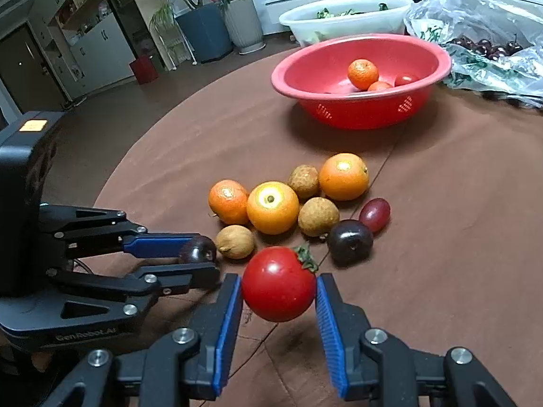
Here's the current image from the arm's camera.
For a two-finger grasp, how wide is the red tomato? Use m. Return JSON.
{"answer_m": 0.030}
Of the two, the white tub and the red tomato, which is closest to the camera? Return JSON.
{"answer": "red tomato"}
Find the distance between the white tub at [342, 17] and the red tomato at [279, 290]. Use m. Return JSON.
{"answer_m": 0.369}
